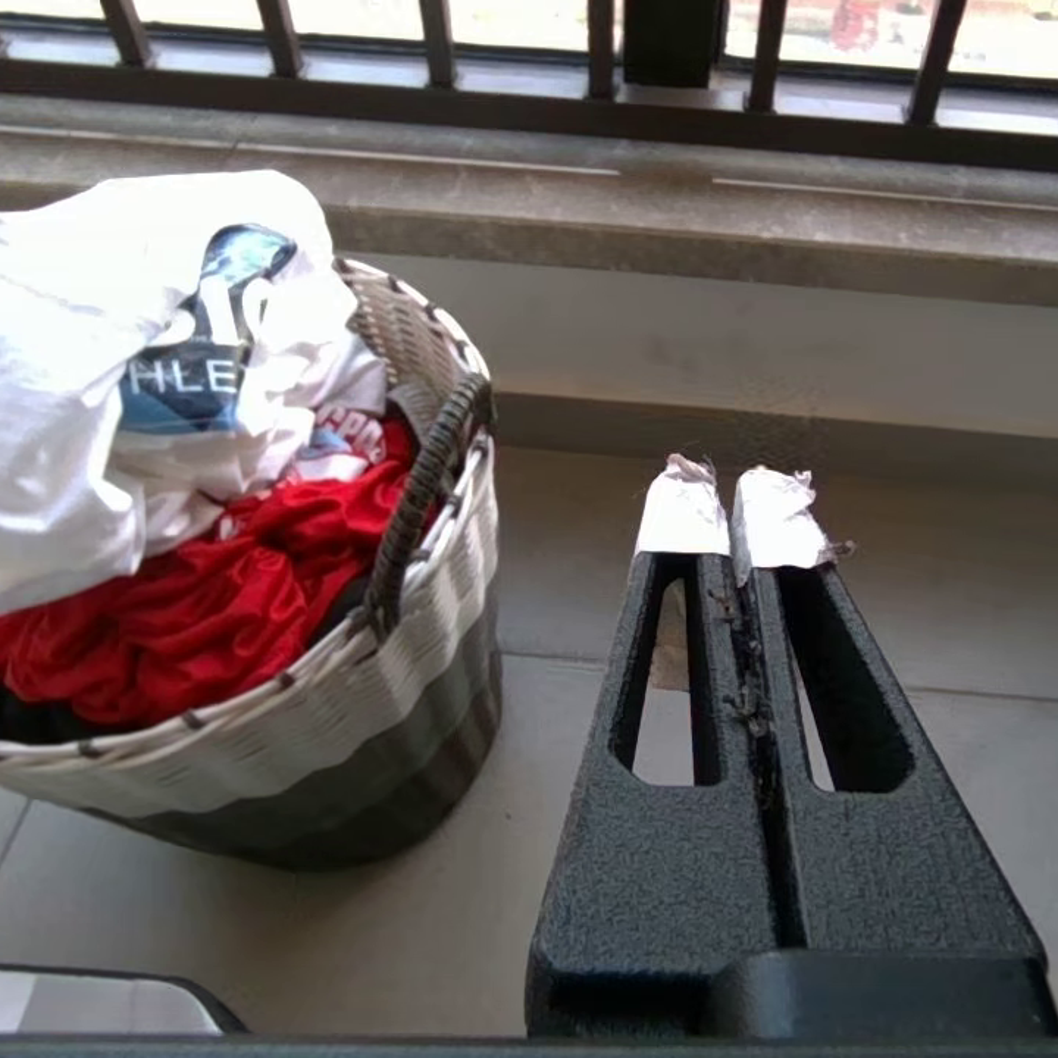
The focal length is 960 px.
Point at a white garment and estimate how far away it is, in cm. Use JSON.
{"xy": [43, 479], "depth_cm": 37.9}
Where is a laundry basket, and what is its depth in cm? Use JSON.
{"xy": [310, 773], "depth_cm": 51.6}
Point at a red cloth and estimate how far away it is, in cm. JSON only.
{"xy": [147, 648], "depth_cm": 43.0}
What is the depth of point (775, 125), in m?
0.76
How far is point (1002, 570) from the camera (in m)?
0.87
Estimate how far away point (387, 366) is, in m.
0.64
